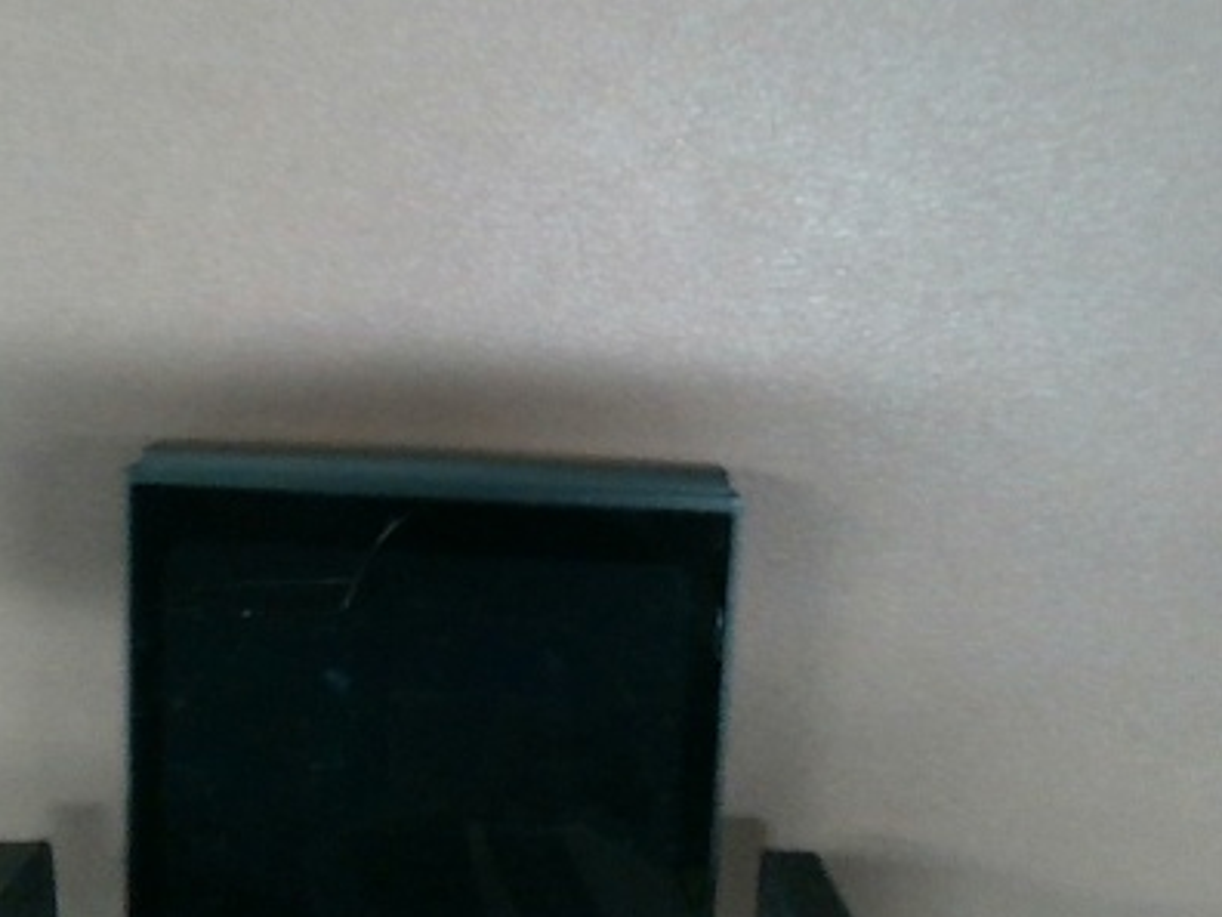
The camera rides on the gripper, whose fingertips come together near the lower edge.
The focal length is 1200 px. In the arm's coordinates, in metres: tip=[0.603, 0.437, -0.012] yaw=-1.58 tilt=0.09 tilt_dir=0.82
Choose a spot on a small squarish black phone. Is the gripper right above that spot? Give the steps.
Small squarish black phone: pixel (427, 782)
Going straight down, the gripper lands at: (416, 875)
Offset right in the image ≈ 0.005 m
Offset up in the image ≈ 0.021 m
Image right, in the arm's axes = (cos(yaw), sin(yaw)) = (cos(-1.58), sin(-1.58)) = (-0.009, -1.000)
Image up, in the arm's axes = (-sin(yaw), cos(yaw)) = (1.000, -0.009)
Move = offset right · image right + offset up · image up = 0.005 · (-0.009, -1.000) + 0.021 · (1.000, -0.009) = (0.021, -0.005) m
New position = tip + move = (0.603, 0.437) + (0.021, -0.005) = (0.624, 0.432) m
Distance to move = √(0.021² + (-0.005)²) = 0.022 m
Lined up (within 0.02 m)? 0.022 ≥ 0.02, so no
